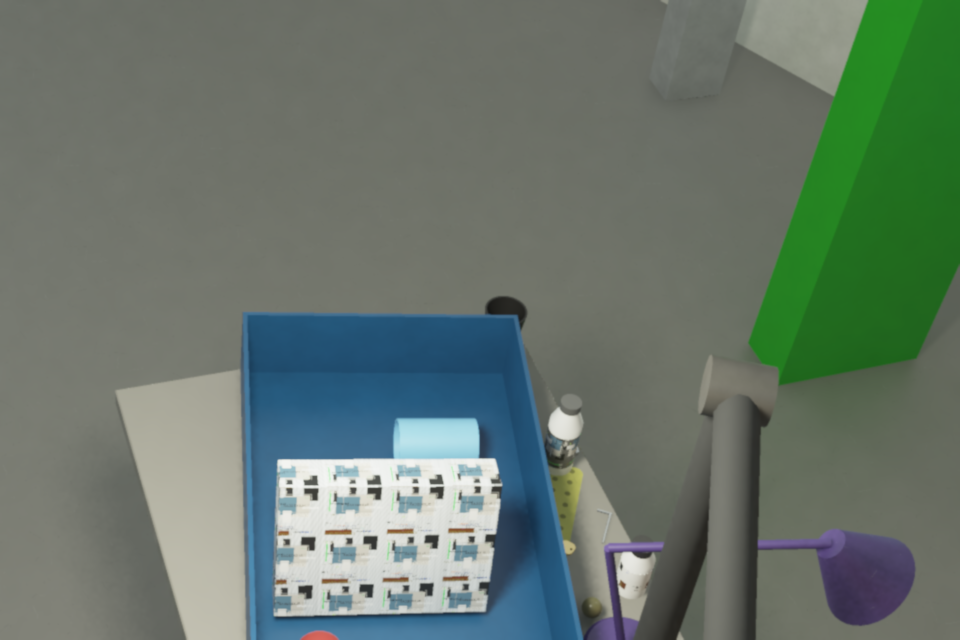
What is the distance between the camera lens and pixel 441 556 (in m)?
2.004

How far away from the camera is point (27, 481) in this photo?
3.091m

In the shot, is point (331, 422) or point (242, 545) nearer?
point (242, 545)

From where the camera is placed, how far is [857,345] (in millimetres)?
3570

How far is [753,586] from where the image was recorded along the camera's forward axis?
1440 mm

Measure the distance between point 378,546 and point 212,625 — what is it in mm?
239

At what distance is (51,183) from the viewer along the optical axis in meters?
3.741

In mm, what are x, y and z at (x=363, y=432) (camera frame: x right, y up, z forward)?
(-168, -162, 2277)

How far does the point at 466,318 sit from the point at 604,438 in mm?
1138

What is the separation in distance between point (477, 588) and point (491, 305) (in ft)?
1.719

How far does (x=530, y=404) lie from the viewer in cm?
220.3

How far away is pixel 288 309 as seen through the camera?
3539mm

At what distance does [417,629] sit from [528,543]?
0.216 metres

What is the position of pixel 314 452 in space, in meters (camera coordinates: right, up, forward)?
(-0.234, -0.187, 2.237)

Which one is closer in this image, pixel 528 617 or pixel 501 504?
pixel 528 617

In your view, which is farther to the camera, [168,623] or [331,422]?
[168,623]

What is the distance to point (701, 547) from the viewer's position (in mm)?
1694
